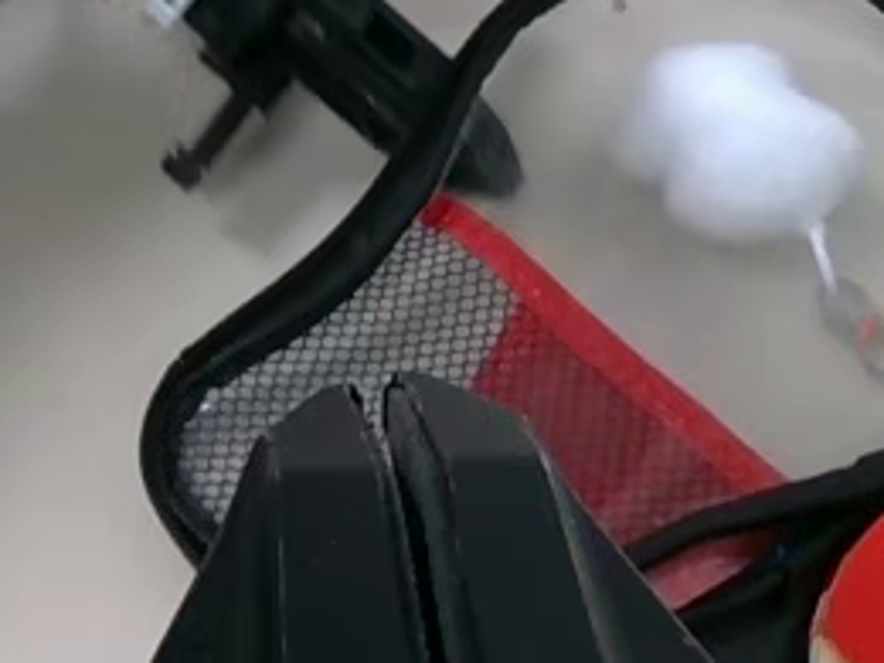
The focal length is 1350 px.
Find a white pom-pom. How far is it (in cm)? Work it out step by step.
Location: (753, 161)
Edges: (652, 61), (818, 227)
Size in the image = √((818 - 652)² + (227 - 61)²) = 235 px
Physical size ≈ 6.6 cm
Distance from the camera = focal length · physical size / size in the image = 1350 · 6.6 / 235 = 37.9 cm
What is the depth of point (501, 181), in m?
0.393
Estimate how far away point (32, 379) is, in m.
0.363
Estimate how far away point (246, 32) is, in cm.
36.2
